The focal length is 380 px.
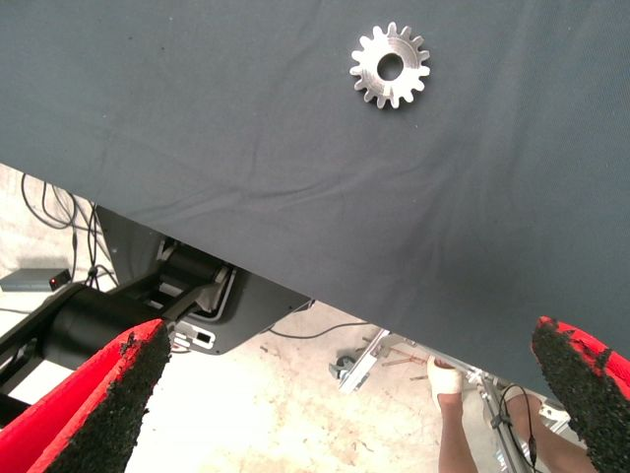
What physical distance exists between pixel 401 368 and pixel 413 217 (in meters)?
1.33

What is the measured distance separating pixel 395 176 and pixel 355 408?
1.50 m

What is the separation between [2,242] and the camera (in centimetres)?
147.1

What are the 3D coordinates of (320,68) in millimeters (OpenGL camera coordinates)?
(0, 118, -273)

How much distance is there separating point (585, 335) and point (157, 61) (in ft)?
1.02

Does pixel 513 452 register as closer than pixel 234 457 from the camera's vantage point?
Yes

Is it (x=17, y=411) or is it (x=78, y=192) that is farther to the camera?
(x=17, y=411)

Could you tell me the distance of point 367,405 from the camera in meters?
1.56

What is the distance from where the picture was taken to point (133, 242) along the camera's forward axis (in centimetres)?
104.7

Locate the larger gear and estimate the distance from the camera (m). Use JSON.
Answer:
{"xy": [390, 66], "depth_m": 0.264}

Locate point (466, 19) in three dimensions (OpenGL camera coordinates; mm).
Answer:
(97, 142, -250)

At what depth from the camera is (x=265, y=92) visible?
0.929 ft

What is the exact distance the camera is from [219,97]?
288mm

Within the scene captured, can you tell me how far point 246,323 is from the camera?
1.07m

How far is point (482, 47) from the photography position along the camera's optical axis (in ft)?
0.84

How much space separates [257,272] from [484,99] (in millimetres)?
228

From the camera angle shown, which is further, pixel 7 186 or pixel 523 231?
pixel 7 186

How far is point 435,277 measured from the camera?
0.32m
